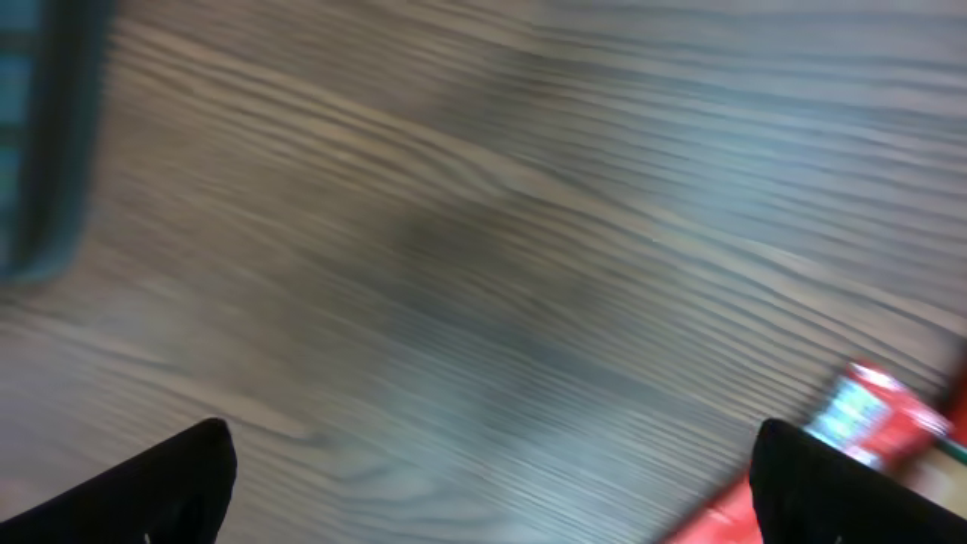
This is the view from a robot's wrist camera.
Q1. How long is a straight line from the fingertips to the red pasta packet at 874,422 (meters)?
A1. 0.193 metres

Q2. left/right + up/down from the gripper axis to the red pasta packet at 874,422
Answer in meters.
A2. right 0.161 metres, down 0.070 metres

